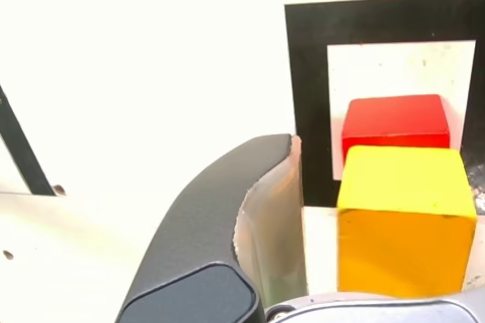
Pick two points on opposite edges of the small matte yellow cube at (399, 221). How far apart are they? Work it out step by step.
True size ~ 3.9 cm
Edge pixels: (339, 220), (475, 224)
Apparent size = sqrt((475 - 339)**2 + (224 - 220)**2) = 136 px
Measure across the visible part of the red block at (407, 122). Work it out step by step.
True size ~ 4.1 cm
Edge pixels: (342, 131), (445, 117)
Apparent size = sqrt((445 - 342)**2 + (131 - 117)**2) = 104 px
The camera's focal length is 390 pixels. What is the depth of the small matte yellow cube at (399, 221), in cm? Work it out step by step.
Distance = focal length * true size / apparent size = 390 * 3.9 / 136 = 11.2 cm
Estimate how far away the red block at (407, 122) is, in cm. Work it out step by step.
Distance = focal length * true size / apparent size = 390 * 4.1 / 104 = 15.4 cm
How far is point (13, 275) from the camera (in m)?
0.32
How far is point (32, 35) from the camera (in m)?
0.20
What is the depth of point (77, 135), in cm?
23.0
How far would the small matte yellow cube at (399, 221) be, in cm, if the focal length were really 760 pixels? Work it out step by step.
Distance = focal length * true size / apparent size = 760 * 3.9 / 136 = 21.8 cm
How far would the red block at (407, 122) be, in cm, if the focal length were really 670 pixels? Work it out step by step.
Distance = focal length * true size / apparent size = 670 * 4.1 / 104 = 26.4 cm
